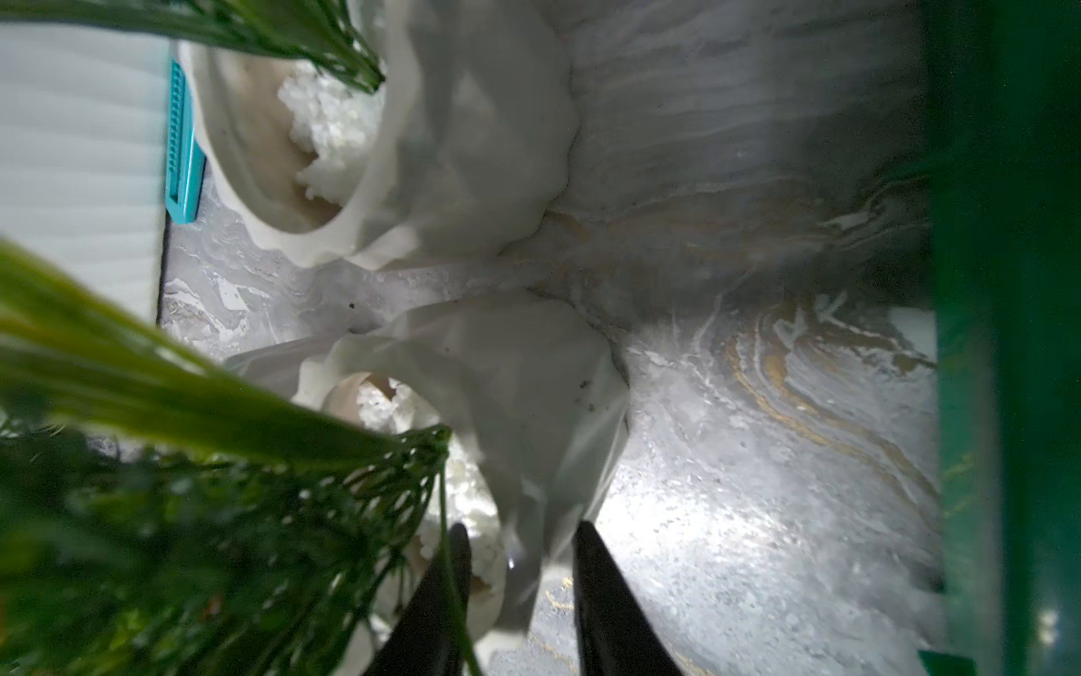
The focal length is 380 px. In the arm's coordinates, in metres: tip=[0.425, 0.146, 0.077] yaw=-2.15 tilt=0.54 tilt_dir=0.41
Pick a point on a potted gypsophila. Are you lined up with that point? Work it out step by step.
Potted gypsophila: pixel (411, 167)
Going straight down, the gripper lands at: (600, 441)
Gap right in the image ≈ -0.023 m
Gap up in the image ≈ 0.085 m
Image right, in the arm's axes = (cos(yaw), sin(yaw)) = (cos(-2.15), sin(-2.15)) = (-0.547, -0.837)
Image up, in the arm's axes = (-sin(yaw), cos(yaw)) = (0.837, -0.547)
Move = gap right × image right + gap up × image up = -0.023 × (-0.547, -0.837) + 0.085 × (0.837, -0.547) = (0.084, -0.027) m
Target = tip + move = (0.425, 0.146) + (0.084, -0.027) = (0.509, 0.119) m
Distance to move = √(0.084² + (-0.027)²) = 0.088 m
Lined up (within 0.02 m)? 0.088 ≥ 0.02, so no
